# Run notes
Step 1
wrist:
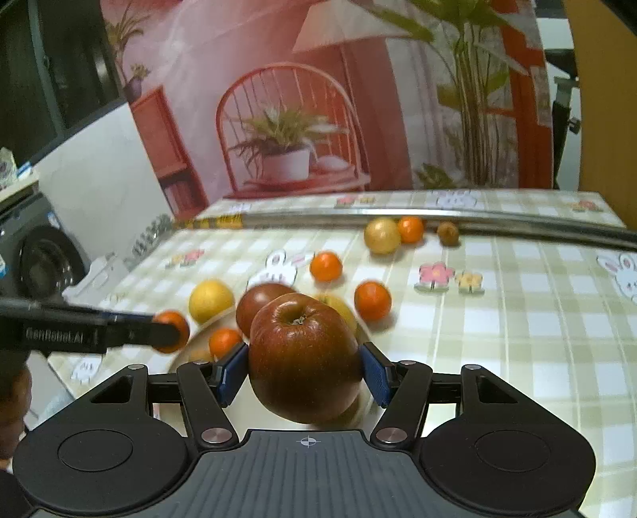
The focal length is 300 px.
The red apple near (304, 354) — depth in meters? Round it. 0.11
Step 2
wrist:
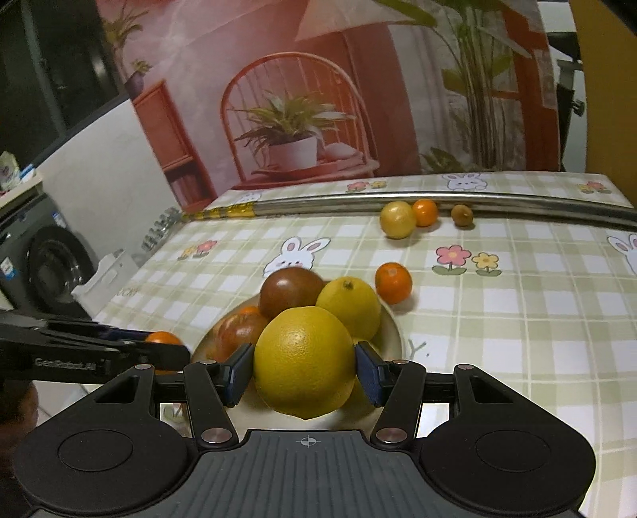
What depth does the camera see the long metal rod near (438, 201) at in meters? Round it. 0.36
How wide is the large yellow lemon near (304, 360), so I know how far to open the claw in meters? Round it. 0.04
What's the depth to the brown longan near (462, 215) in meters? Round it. 0.32
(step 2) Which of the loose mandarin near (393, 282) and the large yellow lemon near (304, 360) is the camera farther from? loose mandarin
